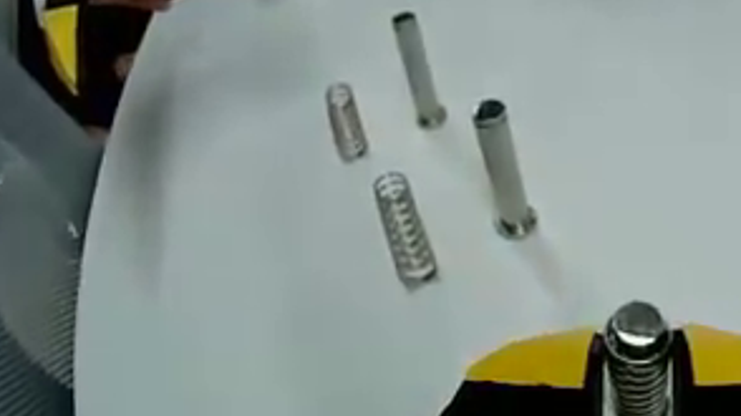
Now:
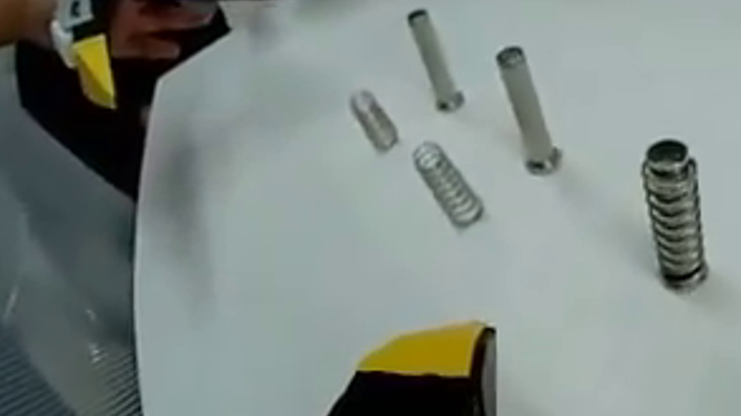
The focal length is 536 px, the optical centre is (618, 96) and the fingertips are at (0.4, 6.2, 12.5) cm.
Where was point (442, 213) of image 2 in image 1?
[392, 262]
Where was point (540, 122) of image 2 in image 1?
[516, 184]
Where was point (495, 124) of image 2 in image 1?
[471, 164]
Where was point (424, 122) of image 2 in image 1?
[398, 138]
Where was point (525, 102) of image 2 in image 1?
[502, 163]
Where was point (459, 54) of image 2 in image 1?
[456, 55]
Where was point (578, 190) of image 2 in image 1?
[549, 265]
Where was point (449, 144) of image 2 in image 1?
[417, 178]
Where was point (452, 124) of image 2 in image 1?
[428, 147]
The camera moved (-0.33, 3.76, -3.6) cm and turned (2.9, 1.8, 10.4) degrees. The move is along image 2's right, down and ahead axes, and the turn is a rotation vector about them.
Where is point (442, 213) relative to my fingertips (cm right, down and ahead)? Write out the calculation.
In image 1: (392, 262)
Lens distortion: too large to triangulate
Depth by eye ~ 22.0 cm
Right of the camera ~ -7.7 cm
Down from the camera ~ 5.1 cm
From the fingertips = (right, down, depth) - fingertips = (-7.7, 5.1, 22.0) - (0.4, 6.2, 12.5) = (-8.1, -1.1, 9.5) cm
Between the fingers? no
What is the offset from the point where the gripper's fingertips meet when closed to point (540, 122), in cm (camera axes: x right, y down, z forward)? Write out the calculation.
In image 1: (516, 184)
Lens distortion: small
With the camera's turn undone = (516, 184) rotated by (-2.9, -1.8, -10.4) degrees = (518, 231)
Shift in y = 231 - 122 = 109 px
Pixels from centre = 231 - 96 = 135 px
Depth = (focal length * move down - pixels from centre * move ahead) / shift = (536 * 3.76 - 135 * (-3.6)) / 109 = (2015.36 - (-486)) / 109 = 2501.36 / 109 = 22.9 cm
Right of the camera = (x - centre x) * depth / focal length = (540 - 618) * 22.9 / 536 = -3.3 cm
Down from the camera = (y - centre y) * depth / focal length = (122 - 96) * 22.9 / 536 = 1.1 cm
From the fingertips = (right, down, depth) - fingertips = (-3.3, 1.1, 22.9) - (0.4, 6.2, 12.5) = (-3.7, -5.1, 10.4) cm
Between the fingers? no
